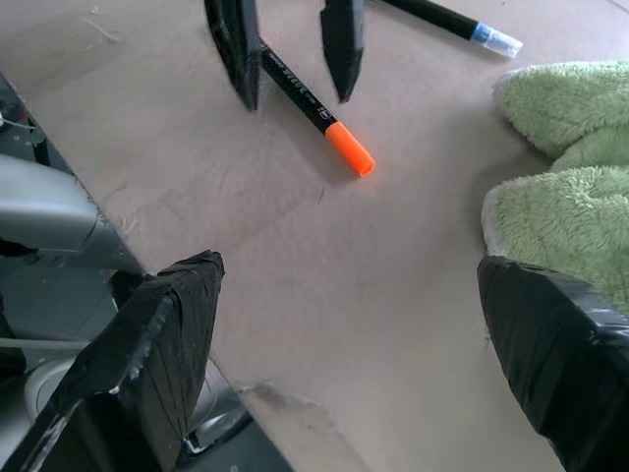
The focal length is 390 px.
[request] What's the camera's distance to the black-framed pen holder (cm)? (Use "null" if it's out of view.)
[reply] null
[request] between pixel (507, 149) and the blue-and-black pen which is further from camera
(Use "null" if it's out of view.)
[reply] the blue-and-black pen
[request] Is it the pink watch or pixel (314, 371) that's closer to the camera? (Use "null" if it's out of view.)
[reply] null
